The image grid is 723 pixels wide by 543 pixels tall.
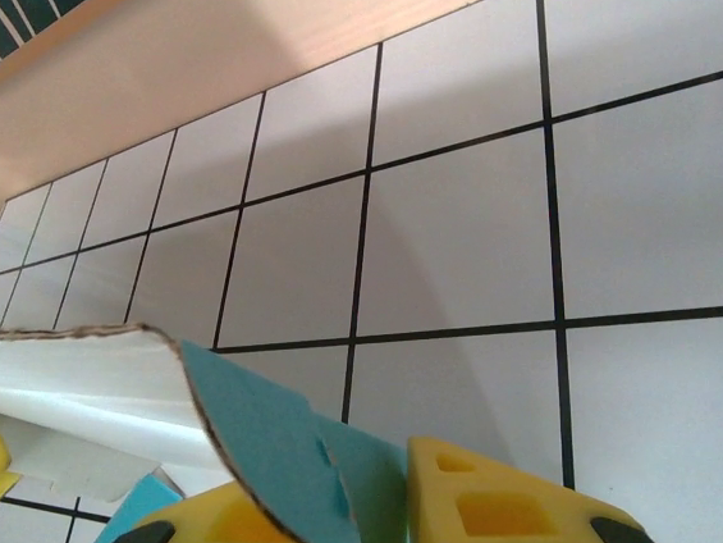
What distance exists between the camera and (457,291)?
0.759ft

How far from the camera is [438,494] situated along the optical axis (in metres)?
0.069

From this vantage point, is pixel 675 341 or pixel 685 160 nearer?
pixel 675 341

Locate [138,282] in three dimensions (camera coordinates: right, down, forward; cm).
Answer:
(-16.5, 0.8, 37.5)

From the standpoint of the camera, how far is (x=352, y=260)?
0.892 ft

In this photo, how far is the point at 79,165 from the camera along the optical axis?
502mm

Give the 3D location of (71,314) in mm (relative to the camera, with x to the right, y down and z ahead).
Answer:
(-237, 35, 411)

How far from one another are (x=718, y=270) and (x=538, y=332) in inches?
2.63

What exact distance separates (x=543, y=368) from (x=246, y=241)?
0.202 m

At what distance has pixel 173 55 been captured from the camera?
35.6 centimetres

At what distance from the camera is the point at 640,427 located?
173 mm

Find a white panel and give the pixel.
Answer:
(73,380)

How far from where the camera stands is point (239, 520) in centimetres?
7.0

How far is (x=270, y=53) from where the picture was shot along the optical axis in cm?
34.6

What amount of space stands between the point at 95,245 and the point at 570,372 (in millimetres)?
395

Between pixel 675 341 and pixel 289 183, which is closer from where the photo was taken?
pixel 675 341

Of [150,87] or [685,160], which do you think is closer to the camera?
[685,160]

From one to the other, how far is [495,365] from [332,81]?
0.734 ft
